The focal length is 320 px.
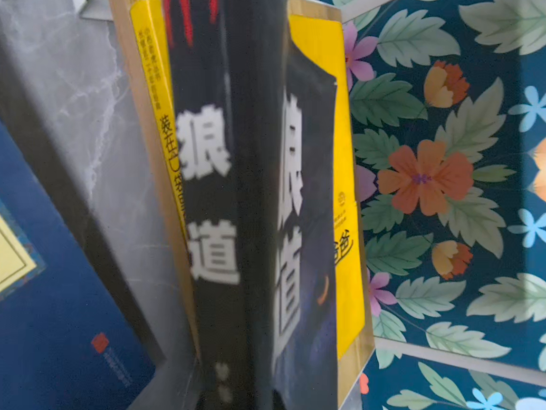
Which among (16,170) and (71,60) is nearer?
(16,170)

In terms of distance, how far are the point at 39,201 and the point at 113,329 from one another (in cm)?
5.8

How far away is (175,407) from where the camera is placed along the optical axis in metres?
0.177

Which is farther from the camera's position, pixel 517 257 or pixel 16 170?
pixel 517 257

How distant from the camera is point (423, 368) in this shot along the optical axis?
39.0 centimetres

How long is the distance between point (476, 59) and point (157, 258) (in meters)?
0.307

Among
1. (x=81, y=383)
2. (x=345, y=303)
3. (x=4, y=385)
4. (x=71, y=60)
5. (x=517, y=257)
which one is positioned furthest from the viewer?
(x=517, y=257)

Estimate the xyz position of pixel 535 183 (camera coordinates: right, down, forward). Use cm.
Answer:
(21.9, -1.5, 30.2)

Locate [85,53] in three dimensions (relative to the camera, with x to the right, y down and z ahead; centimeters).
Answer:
(-8.6, -6.5, 14.2)

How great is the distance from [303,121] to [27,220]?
109 millimetres

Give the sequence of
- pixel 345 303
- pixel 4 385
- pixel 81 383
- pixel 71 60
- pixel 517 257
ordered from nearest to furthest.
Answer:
1. pixel 4 385
2. pixel 81 383
3. pixel 71 60
4. pixel 345 303
5. pixel 517 257

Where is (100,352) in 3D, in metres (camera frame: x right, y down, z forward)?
(-0.071, 0.057, 0.122)

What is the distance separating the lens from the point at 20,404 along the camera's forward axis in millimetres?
97

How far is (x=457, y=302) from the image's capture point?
355 mm

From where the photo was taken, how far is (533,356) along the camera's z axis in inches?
13.00

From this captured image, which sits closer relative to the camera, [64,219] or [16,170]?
[16,170]

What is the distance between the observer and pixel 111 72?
0.152m

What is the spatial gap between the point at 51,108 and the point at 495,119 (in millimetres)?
336

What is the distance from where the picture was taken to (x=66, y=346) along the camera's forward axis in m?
0.110

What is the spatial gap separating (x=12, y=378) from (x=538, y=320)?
403mm

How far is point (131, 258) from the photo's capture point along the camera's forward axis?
0.158 m

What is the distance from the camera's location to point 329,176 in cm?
17.2

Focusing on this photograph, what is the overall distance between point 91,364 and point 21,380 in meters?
0.025
